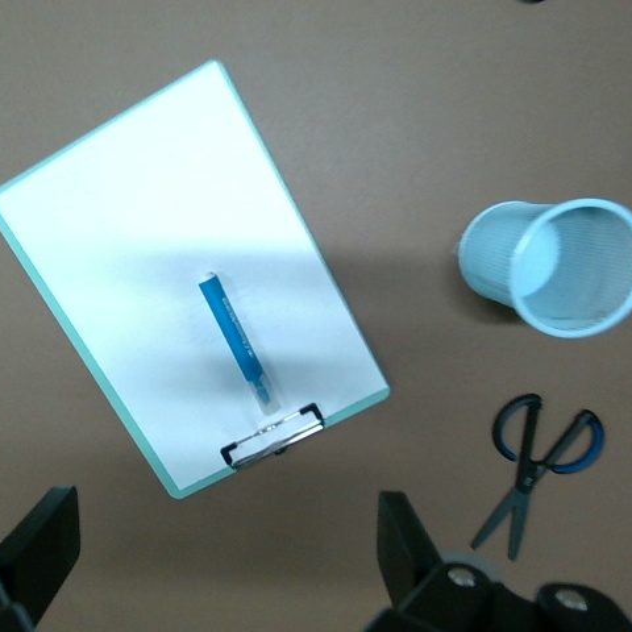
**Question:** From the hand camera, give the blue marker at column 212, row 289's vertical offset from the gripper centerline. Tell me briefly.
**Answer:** Should be 5.4 cm up.

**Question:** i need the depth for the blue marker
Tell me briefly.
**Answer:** 41.1 cm, roughly.

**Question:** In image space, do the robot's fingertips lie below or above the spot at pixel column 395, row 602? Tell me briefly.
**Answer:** In the picture, the robot's fingertips are above the spot at pixel column 395, row 602.

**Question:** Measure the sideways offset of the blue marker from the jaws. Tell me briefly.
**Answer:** Maybe 3.0 cm left.

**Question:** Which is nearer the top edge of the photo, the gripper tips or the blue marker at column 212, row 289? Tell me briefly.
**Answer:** The blue marker at column 212, row 289 is nearer the top of the photo than the gripper tips.

